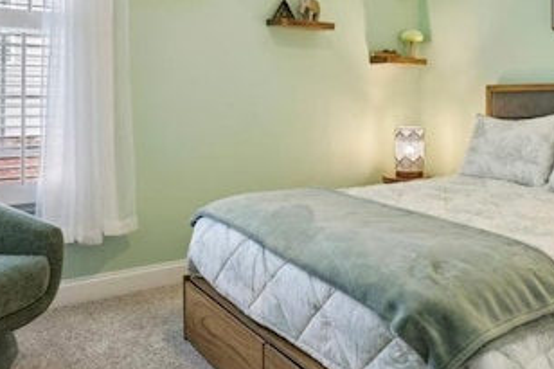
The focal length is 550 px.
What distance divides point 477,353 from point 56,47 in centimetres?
266

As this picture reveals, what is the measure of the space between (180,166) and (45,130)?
0.78 meters

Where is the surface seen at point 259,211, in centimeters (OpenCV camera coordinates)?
(-5, 10, 227)

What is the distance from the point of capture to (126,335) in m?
2.93

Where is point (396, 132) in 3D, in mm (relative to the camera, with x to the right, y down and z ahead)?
(910, -392, 4063)

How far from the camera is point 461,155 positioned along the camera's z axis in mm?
4076

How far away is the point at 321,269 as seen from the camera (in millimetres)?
1737

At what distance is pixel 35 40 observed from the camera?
3137 mm

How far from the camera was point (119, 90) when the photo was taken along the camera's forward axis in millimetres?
3268

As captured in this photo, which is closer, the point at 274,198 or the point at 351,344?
the point at 351,344

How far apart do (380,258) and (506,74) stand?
8.53 feet

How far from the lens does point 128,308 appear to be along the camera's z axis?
3.28 m

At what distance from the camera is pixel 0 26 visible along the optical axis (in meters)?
3.07

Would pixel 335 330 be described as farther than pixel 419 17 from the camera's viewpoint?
No

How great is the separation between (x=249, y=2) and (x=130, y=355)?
2188 mm

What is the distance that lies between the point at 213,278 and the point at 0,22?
1.80 meters

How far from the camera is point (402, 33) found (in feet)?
14.0

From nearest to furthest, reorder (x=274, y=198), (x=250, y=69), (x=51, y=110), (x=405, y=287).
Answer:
(x=405, y=287)
(x=274, y=198)
(x=51, y=110)
(x=250, y=69)

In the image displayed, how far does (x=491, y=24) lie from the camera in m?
3.69

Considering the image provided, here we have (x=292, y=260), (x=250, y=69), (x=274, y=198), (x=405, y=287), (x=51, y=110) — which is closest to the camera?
(x=405, y=287)

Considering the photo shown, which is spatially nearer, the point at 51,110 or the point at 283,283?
the point at 283,283

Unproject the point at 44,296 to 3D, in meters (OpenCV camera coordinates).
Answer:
(-0.89, 0.42, 2.47)

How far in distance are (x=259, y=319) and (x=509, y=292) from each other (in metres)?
0.95
